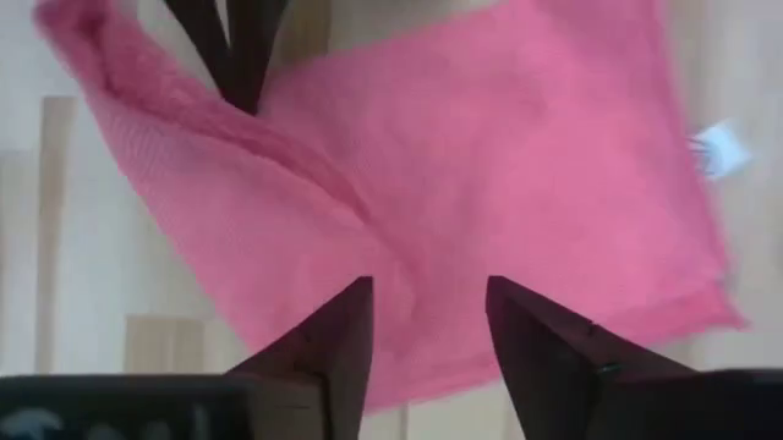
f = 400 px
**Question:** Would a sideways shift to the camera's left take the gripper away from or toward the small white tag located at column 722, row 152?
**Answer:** Away from.

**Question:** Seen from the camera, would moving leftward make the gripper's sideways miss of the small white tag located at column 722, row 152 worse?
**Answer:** Yes.

